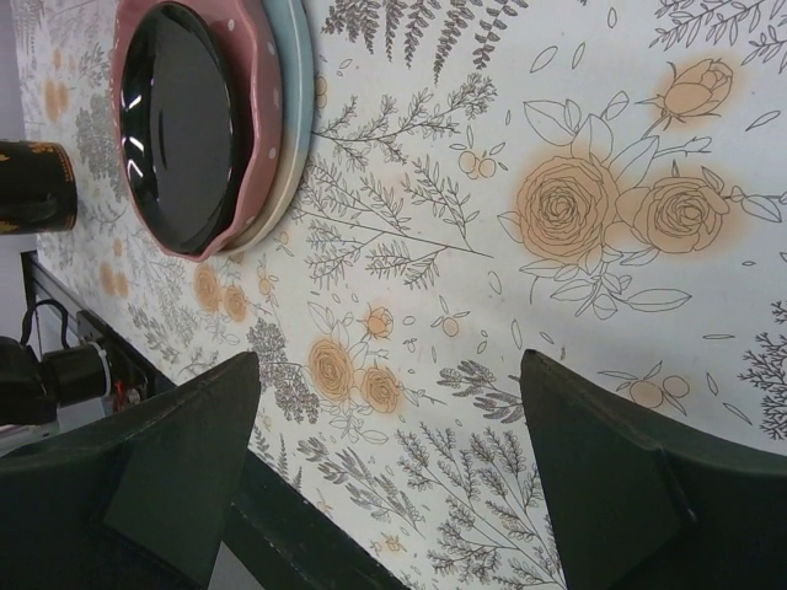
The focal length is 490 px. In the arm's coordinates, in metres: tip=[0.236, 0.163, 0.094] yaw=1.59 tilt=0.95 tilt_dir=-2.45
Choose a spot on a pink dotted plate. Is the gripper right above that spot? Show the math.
Pink dotted plate: pixel (239, 25)
Spot straight below the gripper: (515, 318)
Offset right in the picture ≈ -0.158 m
Offset up in the picture ≈ 0.147 m
Picture right, in the arm's axes = (cos(yaw), sin(yaw)) = (cos(1.59), sin(1.59)) = (-0.019, 1.000)
Picture up, in the arm's axes = (-sin(yaw), cos(yaw)) = (-1.000, -0.019)
Move = offset right × picture right + offset up × picture up = -0.158 × (-0.019, 1.000) + 0.147 × (-1.000, -0.019) = (-0.144, -0.161) m
Goal = tip + move = (0.236, 0.163) + (-0.144, -0.161) = (0.092, 0.002) m
Distance to move = √((-0.144)² + (-0.161)²) = 0.216 m
Lined up (within 0.02 m)? 0.216 ≥ 0.02, so no
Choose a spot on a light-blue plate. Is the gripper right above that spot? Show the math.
Light-blue plate: pixel (288, 21)
Spot straight below the gripper: (515, 318)
Offset right in the picture ≈ -0.130 m
Offset up in the picture ≈ 0.146 m
Picture right, in the arm's axes = (cos(yaw), sin(yaw)) = (cos(1.59), sin(1.59)) = (-0.019, 1.000)
Picture up, in the arm's axes = (-sin(yaw), cos(yaw)) = (-1.000, -0.019)
Move = offset right × picture right + offset up × picture up = -0.130 × (-0.019, 1.000) + 0.146 × (-1.000, -0.019) = (-0.144, -0.133) m
Goal = tip + move = (0.236, 0.163) + (-0.144, -0.133) = (0.092, 0.030) m
Distance to move = √((-0.144)² + (-0.133)²) = 0.196 m
Lined up (within 0.02 m)? 0.196 ≥ 0.02, so no
